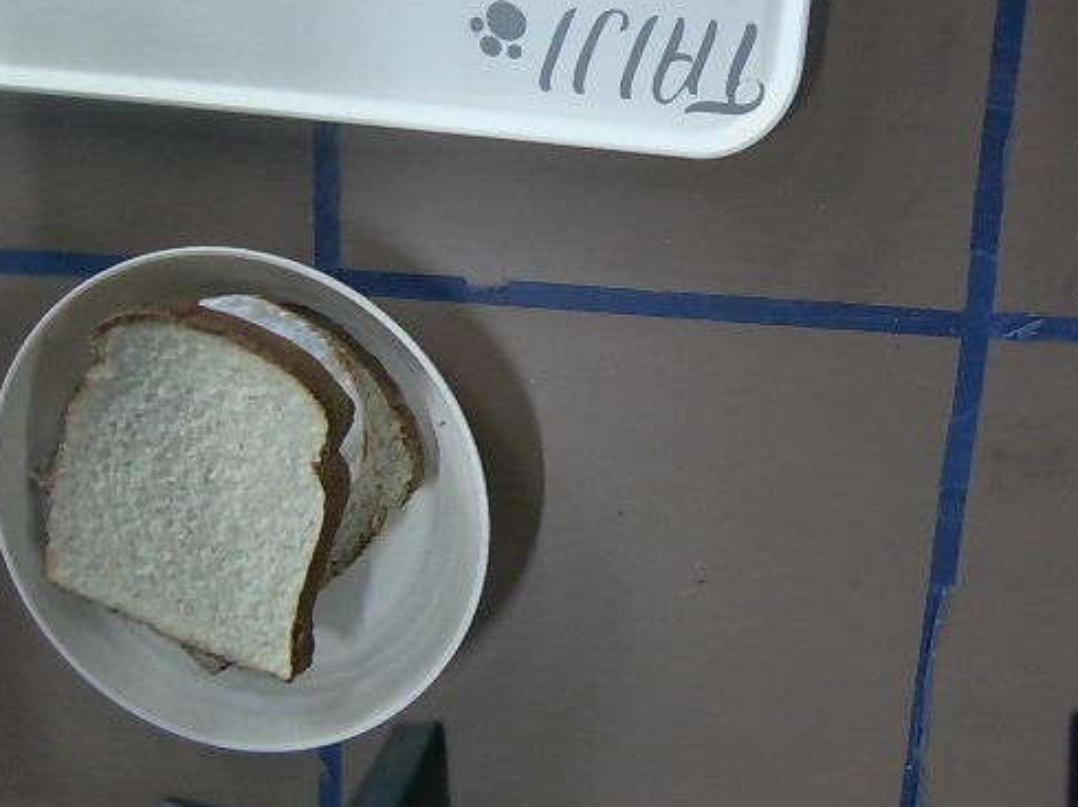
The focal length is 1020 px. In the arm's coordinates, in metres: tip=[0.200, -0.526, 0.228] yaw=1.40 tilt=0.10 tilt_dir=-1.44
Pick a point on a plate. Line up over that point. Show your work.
Plate: pixel (394, 614)
Where the gripper would land: (764, 437)
Error right in the picture ≈ -0.150 m
Error up in the picture ≈ -0.073 m
Picture right, in the arm's axes = (cos(yaw), sin(yaw)) = (cos(1.40), sin(1.40)) = (0.170, 0.985)
Picture up, in the arm's axes = (-sin(yaw), cos(yaw)) = (-0.985, 0.170)
Move = error right · picture right + error up · picture up = -0.150 · (0.170, 0.985) + (-0.073) · (-0.985, 0.170) = (0.046, -0.160) m
Target = tip + move = (0.200, -0.526) + (0.046, -0.160) = (0.246, -0.686) m
Length of the move = √(0.046² + (-0.160)²) = 0.166 m
Already lined up (within 0.02 m)? 0.166 ≥ 0.02, so no
